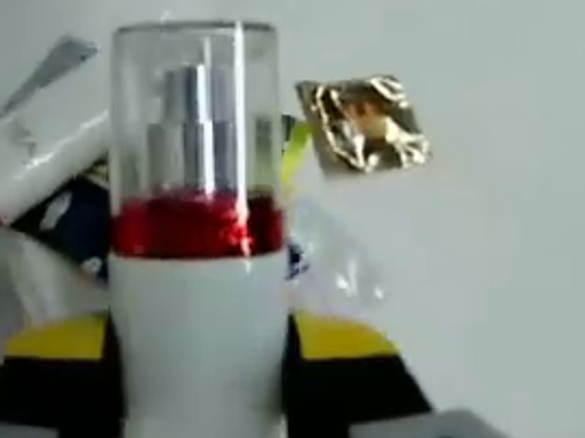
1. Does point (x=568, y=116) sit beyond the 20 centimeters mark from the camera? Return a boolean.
True
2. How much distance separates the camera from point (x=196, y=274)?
Roughly 9.0 centimeters
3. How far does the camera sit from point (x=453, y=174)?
Roughly 24.1 centimeters
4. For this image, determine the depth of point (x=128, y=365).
Roughly 9.3 centimeters
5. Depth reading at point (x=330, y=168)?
Roughly 23.0 centimeters
